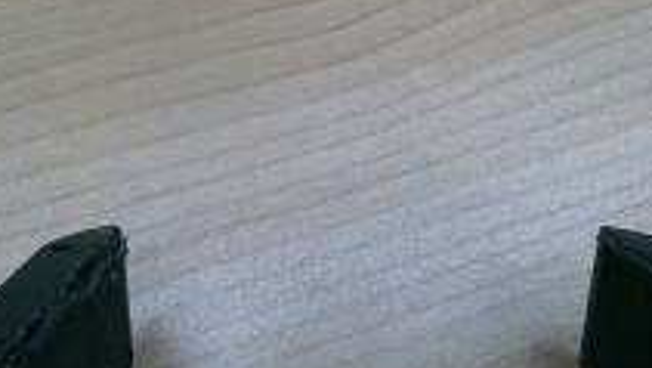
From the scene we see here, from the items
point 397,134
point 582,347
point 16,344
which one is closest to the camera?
point 16,344

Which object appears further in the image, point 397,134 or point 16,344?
point 397,134

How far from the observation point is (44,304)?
0.07 metres

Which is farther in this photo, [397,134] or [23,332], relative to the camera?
[397,134]

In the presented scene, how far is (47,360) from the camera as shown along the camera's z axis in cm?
6.6

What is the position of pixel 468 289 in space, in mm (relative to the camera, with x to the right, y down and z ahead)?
(24, 18, 114)

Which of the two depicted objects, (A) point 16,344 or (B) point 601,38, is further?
(B) point 601,38

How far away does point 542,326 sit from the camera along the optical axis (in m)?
0.11

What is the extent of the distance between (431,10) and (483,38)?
13mm

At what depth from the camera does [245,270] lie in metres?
0.11

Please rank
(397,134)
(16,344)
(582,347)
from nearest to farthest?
(16,344) → (582,347) → (397,134)

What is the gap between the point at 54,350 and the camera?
6.7 cm

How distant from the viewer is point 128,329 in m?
0.09

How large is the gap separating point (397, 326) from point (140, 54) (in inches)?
3.03

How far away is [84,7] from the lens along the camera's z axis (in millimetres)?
146

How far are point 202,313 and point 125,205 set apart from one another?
0.03m

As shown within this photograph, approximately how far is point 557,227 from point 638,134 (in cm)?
2.8

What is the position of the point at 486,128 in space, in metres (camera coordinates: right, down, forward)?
(0.031, -0.011, 0.133)

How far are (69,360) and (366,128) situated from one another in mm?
77

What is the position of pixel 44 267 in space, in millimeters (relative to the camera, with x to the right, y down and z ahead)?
(-33, 10, 77)

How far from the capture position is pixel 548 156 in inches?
5.11

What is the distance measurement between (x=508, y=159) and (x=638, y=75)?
0.119 ft

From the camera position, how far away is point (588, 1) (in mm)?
153
